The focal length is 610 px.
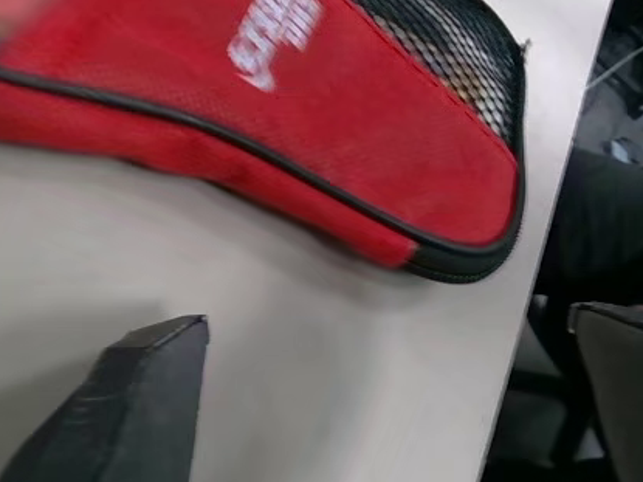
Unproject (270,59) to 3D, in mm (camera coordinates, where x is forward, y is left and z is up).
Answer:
(140, 12, 41)

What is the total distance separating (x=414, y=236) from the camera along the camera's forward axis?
13.9 centimetres

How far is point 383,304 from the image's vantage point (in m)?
0.151

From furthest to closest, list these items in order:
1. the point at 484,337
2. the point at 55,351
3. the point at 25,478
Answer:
the point at 484,337 → the point at 55,351 → the point at 25,478

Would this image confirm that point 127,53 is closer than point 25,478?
No

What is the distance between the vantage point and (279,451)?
115 millimetres

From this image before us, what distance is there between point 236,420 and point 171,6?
0.287 ft

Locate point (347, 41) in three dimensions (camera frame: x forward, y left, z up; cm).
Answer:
(15.5, -0.7, 5.0)

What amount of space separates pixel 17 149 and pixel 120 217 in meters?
0.023

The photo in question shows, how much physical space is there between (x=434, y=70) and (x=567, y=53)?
16.0 cm

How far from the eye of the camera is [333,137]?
0.464ft

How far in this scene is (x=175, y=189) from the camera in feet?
0.437

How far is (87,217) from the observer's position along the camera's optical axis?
0.385 feet

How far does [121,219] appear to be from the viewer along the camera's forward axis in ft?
0.399

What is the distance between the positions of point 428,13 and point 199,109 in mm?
102

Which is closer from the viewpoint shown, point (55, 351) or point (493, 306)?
point (55, 351)

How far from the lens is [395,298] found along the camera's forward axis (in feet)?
0.507

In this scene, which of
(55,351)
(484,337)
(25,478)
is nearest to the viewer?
(25,478)

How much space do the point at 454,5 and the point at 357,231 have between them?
111mm

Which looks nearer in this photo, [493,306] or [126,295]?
[126,295]

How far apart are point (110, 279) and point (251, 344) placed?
3.0cm

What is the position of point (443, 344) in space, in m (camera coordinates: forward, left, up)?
(0.156, -0.032, -0.027)

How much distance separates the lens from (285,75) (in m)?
0.141
